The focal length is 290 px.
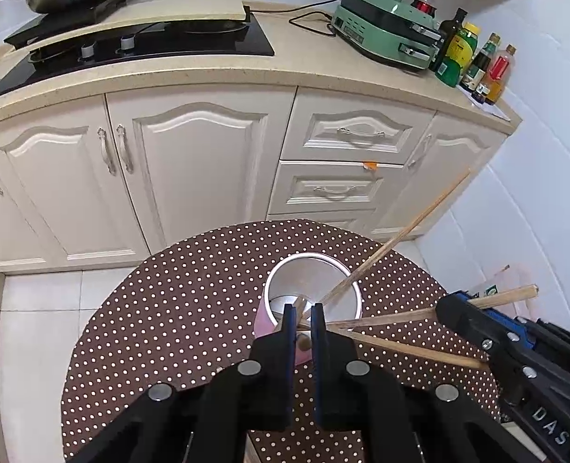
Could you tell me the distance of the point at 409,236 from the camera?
1.303 metres

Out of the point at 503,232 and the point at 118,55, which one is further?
the point at 503,232

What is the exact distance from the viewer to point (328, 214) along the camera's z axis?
981 mm

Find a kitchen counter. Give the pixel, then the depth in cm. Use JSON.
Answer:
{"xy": [189, 78], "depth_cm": 47.1}

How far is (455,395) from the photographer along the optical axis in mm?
56

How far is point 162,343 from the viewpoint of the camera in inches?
10.70

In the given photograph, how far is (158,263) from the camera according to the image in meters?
0.324

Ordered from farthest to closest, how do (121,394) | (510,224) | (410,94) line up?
(510,224)
(410,94)
(121,394)

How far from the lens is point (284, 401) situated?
0.067 metres

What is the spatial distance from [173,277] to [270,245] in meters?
0.128

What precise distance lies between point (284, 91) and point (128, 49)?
14.50 inches

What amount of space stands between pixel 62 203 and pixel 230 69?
0.592m

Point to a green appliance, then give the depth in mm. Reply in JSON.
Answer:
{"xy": [387, 16], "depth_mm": 554}

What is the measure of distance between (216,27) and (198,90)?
0.222m

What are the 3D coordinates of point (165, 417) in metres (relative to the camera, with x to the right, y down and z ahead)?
(-0.030, 0.045, 0.055)

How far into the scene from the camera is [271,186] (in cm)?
80.2

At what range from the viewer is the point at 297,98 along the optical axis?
574mm

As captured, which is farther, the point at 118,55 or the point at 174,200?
the point at 174,200

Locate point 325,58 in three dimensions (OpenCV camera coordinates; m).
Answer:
(0.091, -0.412, 0.591)

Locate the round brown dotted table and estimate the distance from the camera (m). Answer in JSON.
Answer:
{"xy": [189, 306], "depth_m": 0.303}
